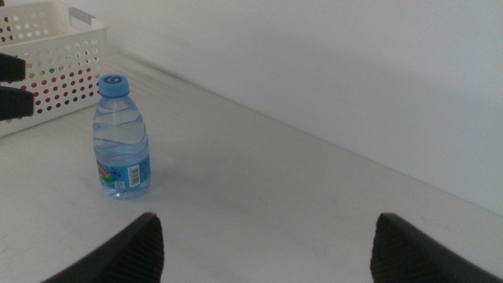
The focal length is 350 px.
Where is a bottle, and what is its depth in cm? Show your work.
Pixel: (121, 138)
Edge pixels: (94, 139), (146, 134)
Size in the image = sqrt((146 - 94)**2 + (139 - 134)**2) = 52 px
Actual size ~ 6.0 cm
Distance from the camera = focal length * actual size / size in the image = 350 * 6.0 / 52 = 40.4 cm
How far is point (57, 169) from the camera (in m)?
0.509
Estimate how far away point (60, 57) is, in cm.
55.6
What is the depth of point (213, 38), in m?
0.692
